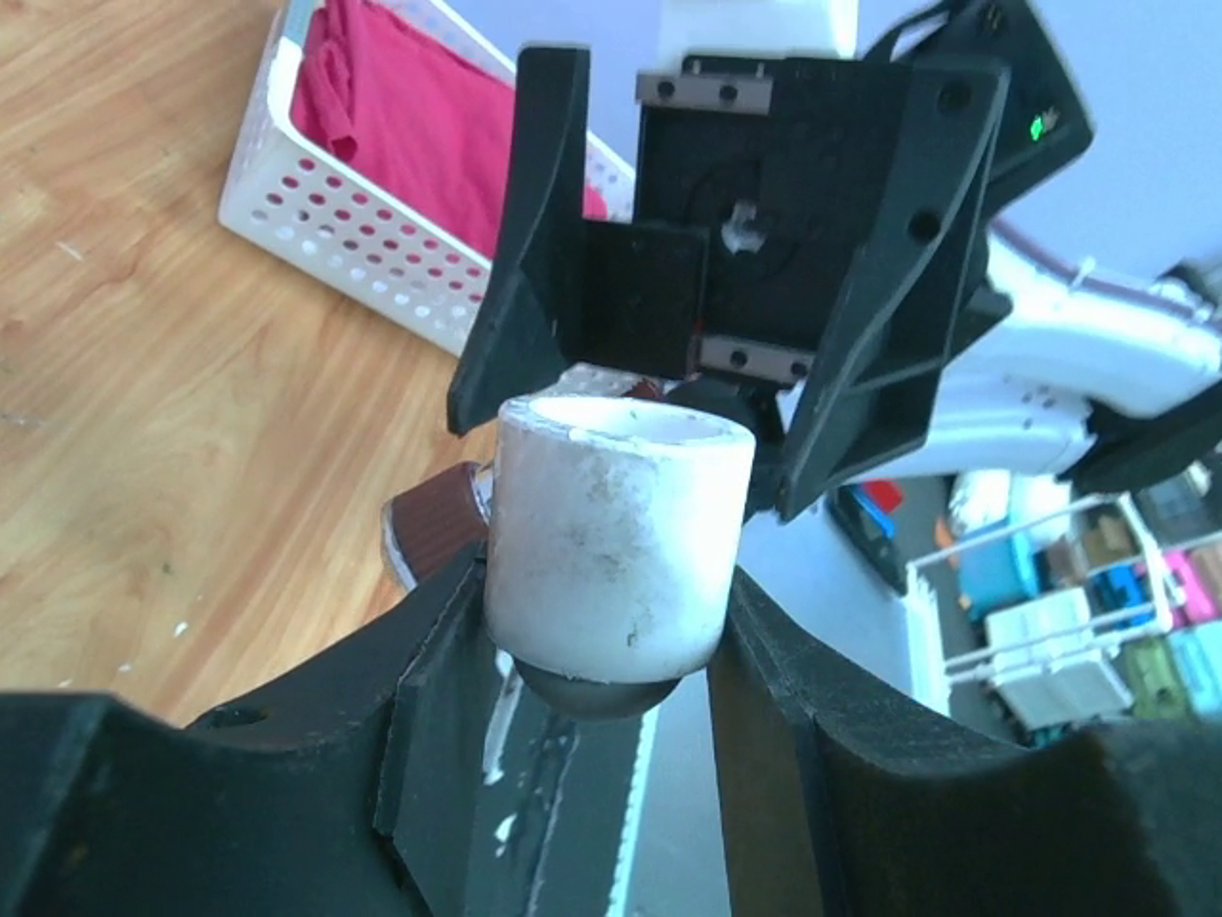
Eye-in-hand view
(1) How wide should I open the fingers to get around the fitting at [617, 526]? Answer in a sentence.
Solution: Width-wise, the fitting at [617, 526] comes in at 1.3 inches.
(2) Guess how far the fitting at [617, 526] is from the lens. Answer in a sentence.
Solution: The depth of the fitting at [617, 526] is 3.8 inches.
